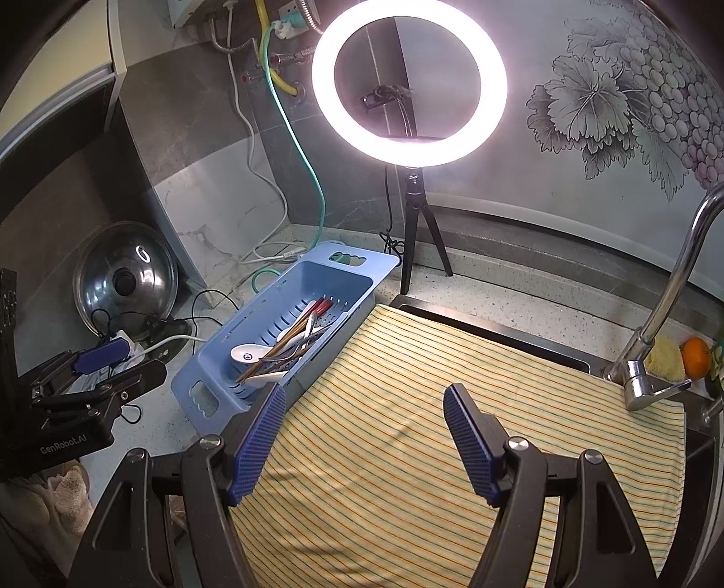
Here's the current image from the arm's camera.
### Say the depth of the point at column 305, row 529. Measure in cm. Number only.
22.2

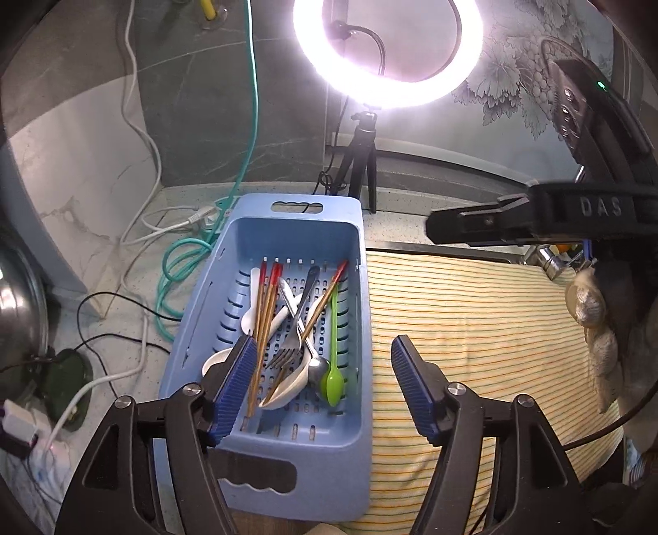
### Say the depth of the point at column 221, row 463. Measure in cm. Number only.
14.1

